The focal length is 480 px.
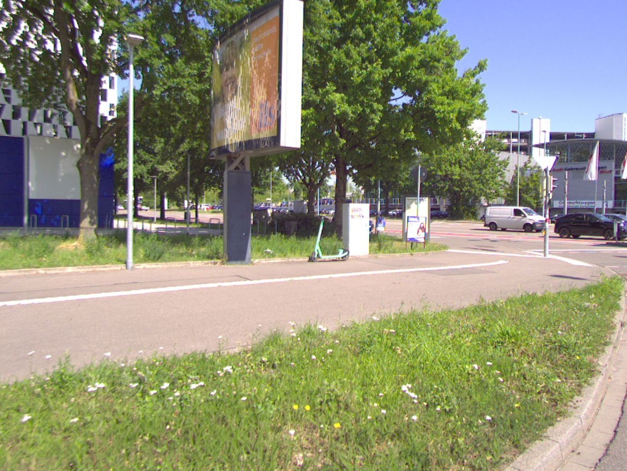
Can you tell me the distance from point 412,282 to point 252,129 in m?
4.57

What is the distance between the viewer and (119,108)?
61.4ft

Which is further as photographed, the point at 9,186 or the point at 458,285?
the point at 9,186

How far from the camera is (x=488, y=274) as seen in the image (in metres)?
10.9

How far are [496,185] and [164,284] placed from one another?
193 ft

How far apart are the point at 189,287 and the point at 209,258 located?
13.0 feet

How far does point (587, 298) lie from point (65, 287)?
838 cm

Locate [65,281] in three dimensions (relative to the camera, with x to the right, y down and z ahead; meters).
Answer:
(-4.33, 0.76, 8.58)

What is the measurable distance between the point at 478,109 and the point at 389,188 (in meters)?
52.2

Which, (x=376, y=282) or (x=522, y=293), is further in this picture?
(x=376, y=282)

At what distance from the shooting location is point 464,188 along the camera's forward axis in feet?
193

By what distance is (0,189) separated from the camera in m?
25.1

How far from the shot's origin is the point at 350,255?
13.7m

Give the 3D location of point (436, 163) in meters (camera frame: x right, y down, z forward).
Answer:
(15.74, -8.83, 61.16)

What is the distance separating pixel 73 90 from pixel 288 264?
391 inches

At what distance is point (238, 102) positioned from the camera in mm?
10999

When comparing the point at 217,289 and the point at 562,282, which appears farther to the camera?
the point at 562,282

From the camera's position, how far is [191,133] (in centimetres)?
1976

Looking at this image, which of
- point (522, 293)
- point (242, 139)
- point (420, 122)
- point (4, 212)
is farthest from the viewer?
point (4, 212)

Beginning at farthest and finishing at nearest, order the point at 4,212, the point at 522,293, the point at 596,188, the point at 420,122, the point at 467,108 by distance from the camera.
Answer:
the point at 596,188 > the point at 4,212 > the point at 420,122 > the point at 467,108 > the point at 522,293

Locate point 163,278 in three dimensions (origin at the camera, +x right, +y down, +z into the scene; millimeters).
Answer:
(-2757, 761, 9005)

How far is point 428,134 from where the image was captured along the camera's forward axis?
2140 cm

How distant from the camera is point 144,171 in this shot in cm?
5274
